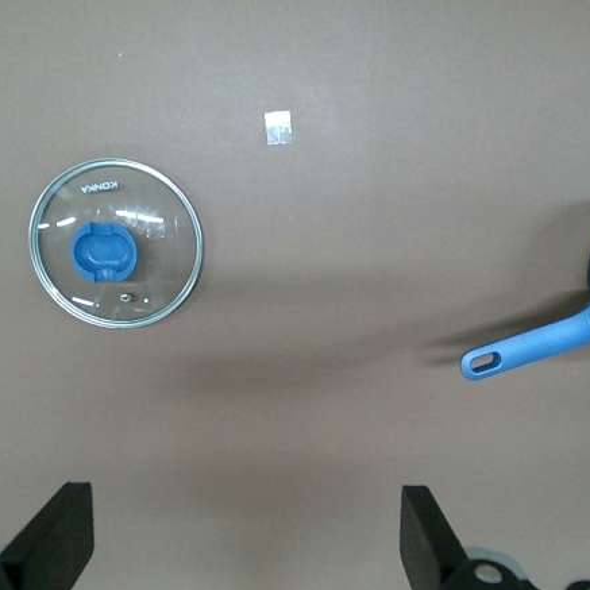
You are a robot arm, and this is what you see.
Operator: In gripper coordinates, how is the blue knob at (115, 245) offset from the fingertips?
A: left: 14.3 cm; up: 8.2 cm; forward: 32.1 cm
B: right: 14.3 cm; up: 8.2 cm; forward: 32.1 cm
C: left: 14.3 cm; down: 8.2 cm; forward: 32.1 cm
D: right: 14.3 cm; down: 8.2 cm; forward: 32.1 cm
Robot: A: left: 14.3 cm; up: 8.2 cm; forward: 32.1 cm
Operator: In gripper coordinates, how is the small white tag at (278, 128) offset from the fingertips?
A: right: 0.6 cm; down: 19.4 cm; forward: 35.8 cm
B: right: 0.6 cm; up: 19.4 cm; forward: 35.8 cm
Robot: B: right: 0.6 cm; up: 19.4 cm; forward: 35.8 cm
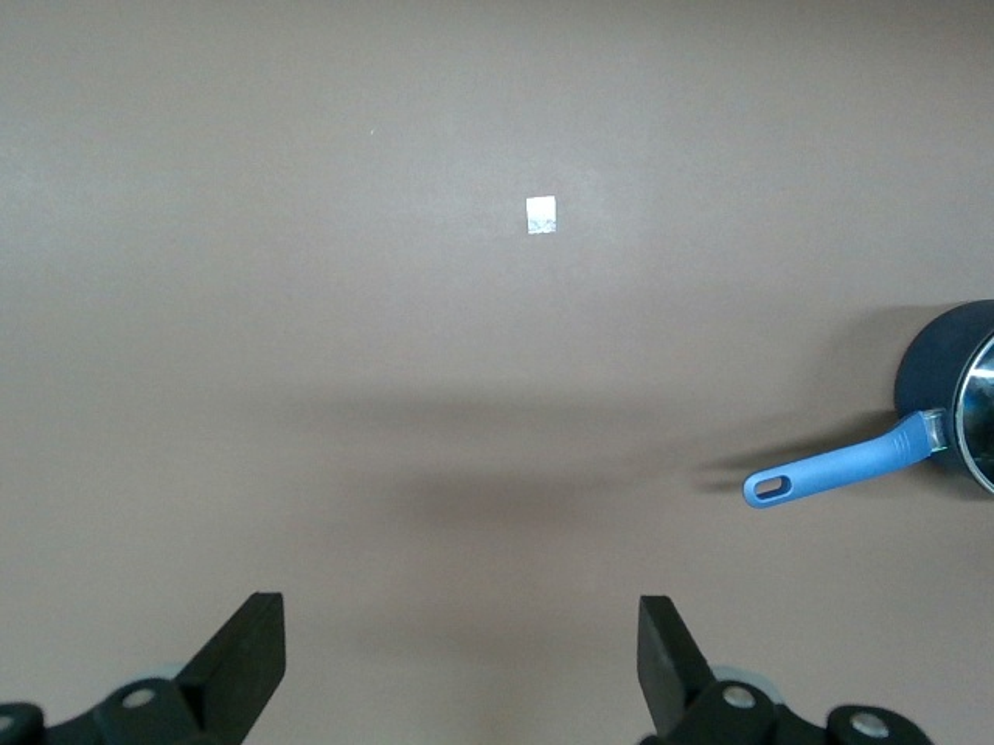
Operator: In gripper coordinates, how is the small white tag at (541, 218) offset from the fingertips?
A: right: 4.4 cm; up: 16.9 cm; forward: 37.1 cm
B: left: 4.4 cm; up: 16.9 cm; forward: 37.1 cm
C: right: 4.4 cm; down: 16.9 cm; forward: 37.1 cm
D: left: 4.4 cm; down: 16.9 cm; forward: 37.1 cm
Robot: A: right: 4.4 cm; up: 16.9 cm; forward: 37.1 cm
